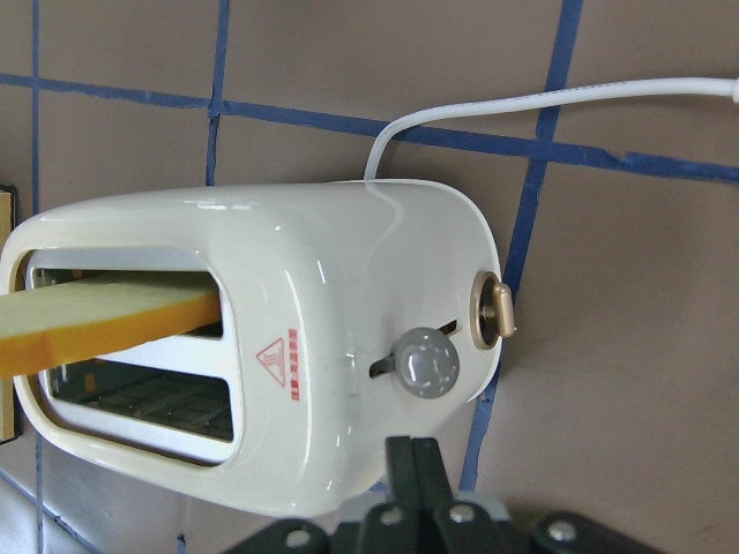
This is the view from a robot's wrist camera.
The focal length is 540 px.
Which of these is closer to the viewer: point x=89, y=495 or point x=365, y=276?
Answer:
Point x=365, y=276.
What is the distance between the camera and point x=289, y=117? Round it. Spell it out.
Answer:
Thirty-six centimetres.
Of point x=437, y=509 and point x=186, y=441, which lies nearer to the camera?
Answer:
Point x=437, y=509.
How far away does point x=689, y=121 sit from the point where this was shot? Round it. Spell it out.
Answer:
Twenty-five centimetres.
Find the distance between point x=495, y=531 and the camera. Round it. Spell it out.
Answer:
Eleven centimetres.
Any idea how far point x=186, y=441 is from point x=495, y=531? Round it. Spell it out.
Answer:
Fifteen centimetres.
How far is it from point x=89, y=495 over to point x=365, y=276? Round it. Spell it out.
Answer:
Fifty-four centimetres.
